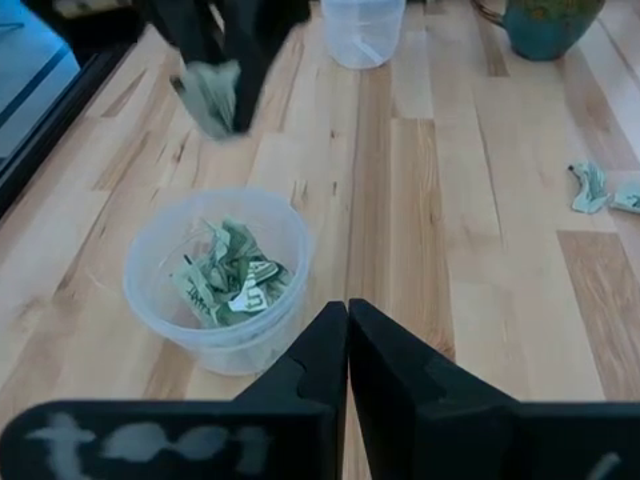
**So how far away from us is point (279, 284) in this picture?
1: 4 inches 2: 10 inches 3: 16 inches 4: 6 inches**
2: 10 inches

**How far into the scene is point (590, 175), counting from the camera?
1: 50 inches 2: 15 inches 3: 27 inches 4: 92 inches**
2: 15 inches

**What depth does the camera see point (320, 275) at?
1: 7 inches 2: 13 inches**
2: 13 inches

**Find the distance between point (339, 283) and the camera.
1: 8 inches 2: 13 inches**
2: 13 inches

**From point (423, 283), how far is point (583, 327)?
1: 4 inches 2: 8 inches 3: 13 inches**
1: 4 inches

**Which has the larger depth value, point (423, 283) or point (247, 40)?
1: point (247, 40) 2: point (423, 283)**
2: point (423, 283)

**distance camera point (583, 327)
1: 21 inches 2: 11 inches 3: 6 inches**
2: 11 inches

